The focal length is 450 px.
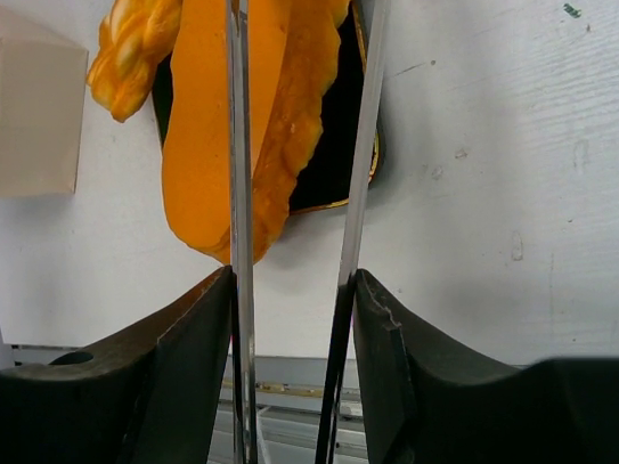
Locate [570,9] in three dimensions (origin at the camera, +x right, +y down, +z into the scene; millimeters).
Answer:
(108, -92, 182)

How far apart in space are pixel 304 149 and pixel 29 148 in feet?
1.12

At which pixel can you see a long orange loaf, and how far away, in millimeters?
(284, 88), 207 millimeters

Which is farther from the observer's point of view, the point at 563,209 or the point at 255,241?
the point at 255,241

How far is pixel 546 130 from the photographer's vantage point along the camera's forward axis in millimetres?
194

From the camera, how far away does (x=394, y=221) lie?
0.25m

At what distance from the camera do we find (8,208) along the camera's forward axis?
622 mm

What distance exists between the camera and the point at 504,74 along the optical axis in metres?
0.20

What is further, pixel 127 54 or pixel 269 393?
pixel 269 393

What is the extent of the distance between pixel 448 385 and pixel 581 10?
195 millimetres

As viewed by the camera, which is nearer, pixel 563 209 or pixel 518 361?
pixel 563 209

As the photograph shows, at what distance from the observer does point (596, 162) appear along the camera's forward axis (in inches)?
7.23

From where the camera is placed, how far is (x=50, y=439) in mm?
50

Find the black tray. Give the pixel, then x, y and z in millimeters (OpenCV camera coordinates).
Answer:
(335, 156), at (14, -41, 246)

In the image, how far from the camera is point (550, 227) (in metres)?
0.20

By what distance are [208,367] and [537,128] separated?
17.3 centimetres

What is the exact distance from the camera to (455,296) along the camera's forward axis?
23.0cm

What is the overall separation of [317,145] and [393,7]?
3.21 inches

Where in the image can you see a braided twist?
(136,31)

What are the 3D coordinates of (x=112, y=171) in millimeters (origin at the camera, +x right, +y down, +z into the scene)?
(-190, -58, 429)
